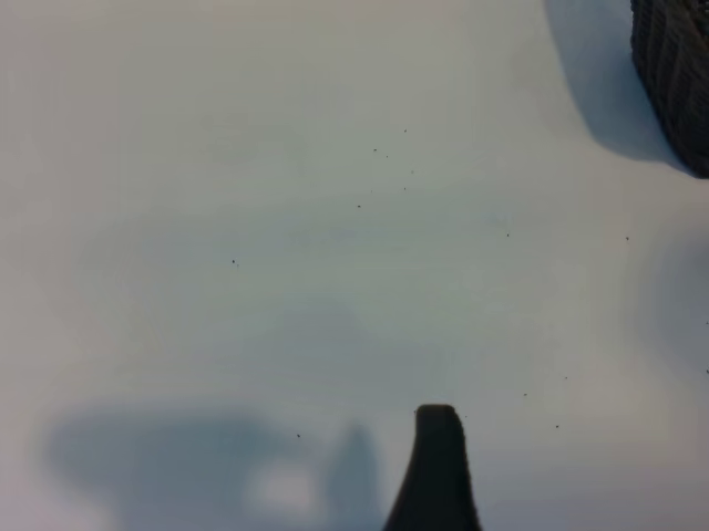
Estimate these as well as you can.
Depth to the point at (29, 85), please.
=> From the lens, the point at (29, 85) is about 17.2 inches away.
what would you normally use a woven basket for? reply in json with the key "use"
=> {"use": "holding or carrying things"}
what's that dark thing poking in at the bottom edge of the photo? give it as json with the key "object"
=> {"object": "gripper finger"}
Tell me how far into the scene the point at (359, 92) sits, measured from the camera.
=> The distance from the camera to the point at (359, 92) comes out to 17.5 inches.
Tell which is farther away: the point at (545, 24) or the point at (509, 496).
=> When the point at (545, 24) and the point at (509, 496) are compared by camera distance, the farther is the point at (545, 24).
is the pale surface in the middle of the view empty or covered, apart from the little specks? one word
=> empty
The basket at (676, 79) is how far from the camera?
=> From the lens, the basket at (676, 79) is about 15.7 inches away.
